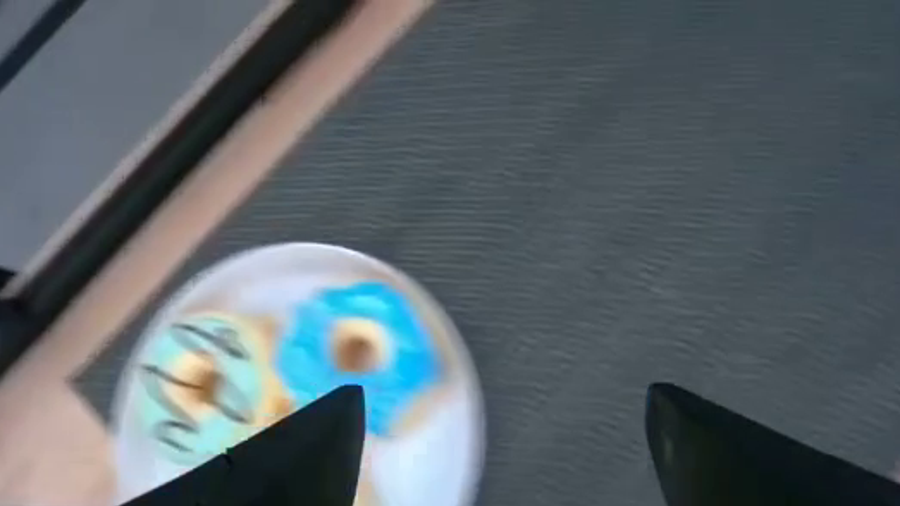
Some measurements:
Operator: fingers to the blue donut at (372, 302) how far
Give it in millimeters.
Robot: 189 mm
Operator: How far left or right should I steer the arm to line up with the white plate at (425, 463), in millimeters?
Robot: left by 27 mm
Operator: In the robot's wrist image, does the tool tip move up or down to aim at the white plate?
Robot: down
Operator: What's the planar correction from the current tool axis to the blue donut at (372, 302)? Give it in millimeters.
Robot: left by 55 mm / down by 36 mm
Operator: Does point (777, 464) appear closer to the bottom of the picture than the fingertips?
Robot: yes
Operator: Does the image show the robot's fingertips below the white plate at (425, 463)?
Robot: no
